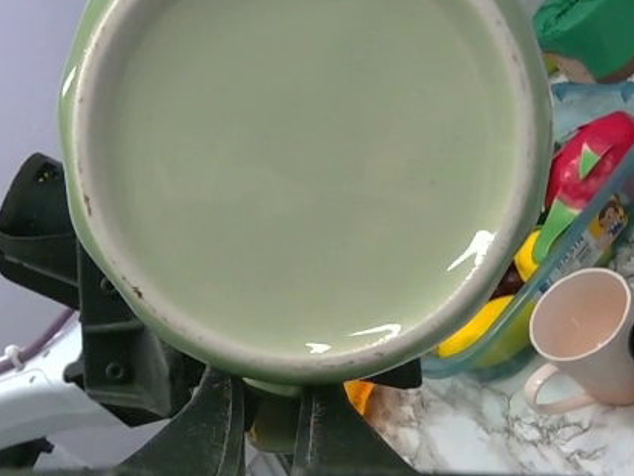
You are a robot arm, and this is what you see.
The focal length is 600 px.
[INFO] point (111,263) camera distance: 10.2 cm.
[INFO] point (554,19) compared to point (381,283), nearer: Point (381,283).
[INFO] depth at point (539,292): 56.4 cm.
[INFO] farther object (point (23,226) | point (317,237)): Point (23,226).
